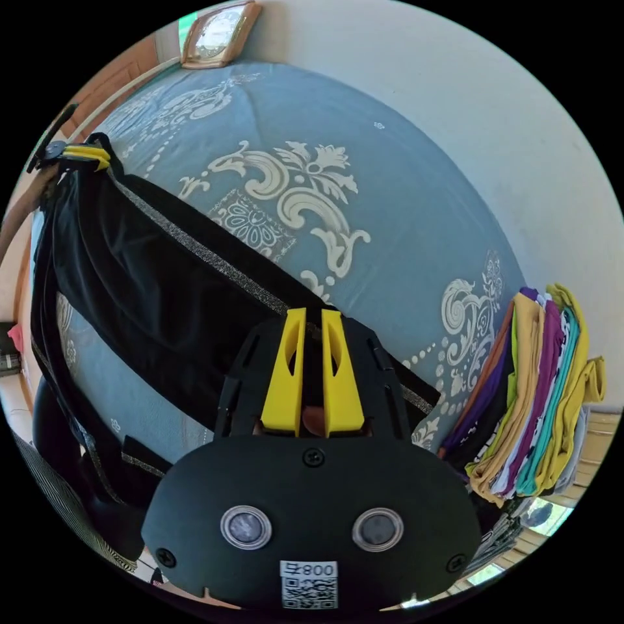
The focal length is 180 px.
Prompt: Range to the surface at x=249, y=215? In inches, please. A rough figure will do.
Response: Estimated at 7 inches.

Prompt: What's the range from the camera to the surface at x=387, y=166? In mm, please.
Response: 204 millimeters, roughly.

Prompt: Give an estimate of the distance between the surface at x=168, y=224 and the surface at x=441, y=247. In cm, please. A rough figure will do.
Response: About 36 centimeters.

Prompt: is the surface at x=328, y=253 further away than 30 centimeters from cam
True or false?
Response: False

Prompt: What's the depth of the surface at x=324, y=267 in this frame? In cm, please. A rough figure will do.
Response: 19 centimeters or so.

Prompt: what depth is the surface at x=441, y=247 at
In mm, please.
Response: Around 216 millimeters.

